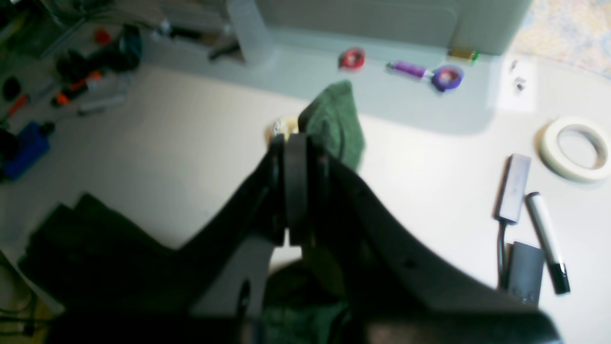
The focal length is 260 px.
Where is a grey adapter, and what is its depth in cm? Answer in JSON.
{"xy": [513, 189], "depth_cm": 40.6}
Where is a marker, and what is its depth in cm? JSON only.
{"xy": [547, 241], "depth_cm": 36.8}
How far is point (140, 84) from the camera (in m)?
0.674
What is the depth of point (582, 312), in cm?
33.4
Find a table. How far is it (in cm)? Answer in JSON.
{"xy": [166, 143], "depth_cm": 57.4}
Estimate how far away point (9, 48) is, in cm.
82.9
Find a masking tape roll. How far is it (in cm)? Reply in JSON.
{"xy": [575, 148], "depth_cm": 42.6}
